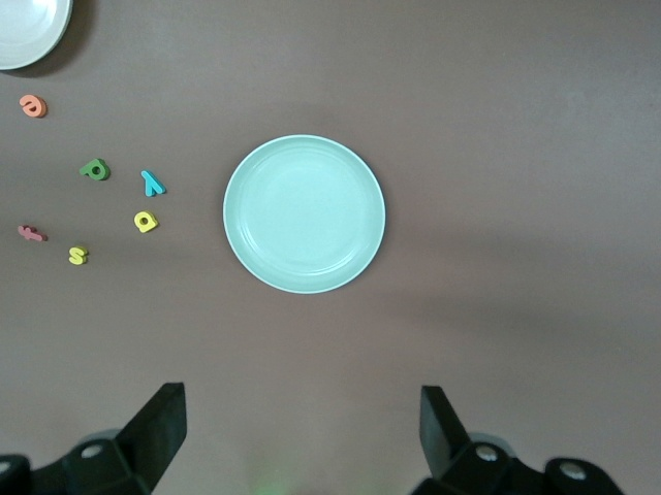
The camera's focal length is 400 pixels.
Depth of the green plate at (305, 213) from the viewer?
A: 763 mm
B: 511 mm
B: 511 mm
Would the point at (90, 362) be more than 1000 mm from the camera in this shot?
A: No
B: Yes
A: No
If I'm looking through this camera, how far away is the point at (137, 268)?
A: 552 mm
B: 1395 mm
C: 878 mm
A: 552 mm
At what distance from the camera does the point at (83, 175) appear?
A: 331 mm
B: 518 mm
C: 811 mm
B: 518 mm
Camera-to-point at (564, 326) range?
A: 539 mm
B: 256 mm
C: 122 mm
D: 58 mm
A: 539 mm
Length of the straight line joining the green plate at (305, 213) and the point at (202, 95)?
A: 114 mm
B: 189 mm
B: 189 mm
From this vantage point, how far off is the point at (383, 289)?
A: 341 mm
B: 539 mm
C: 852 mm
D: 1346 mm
B: 539 mm
